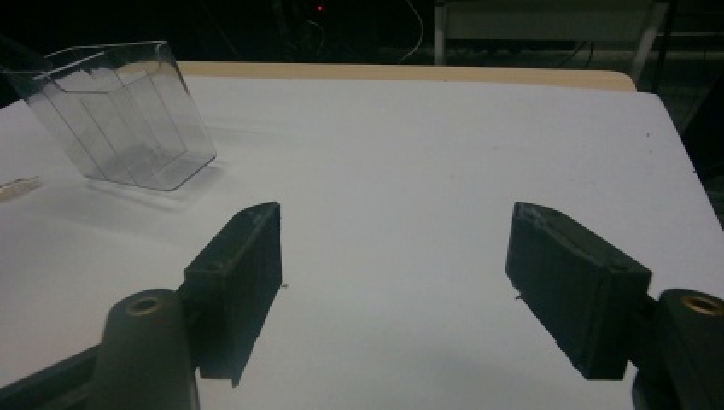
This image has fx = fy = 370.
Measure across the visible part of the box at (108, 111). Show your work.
True size ≈ 11.8 cm
Opposite edges: (63, 147), (175, 58)
Size in pixels = √((175 - 63)² + (147 - 58)²) = 143 px
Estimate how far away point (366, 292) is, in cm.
22.4
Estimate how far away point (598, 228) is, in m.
0.239
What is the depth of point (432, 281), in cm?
22.5
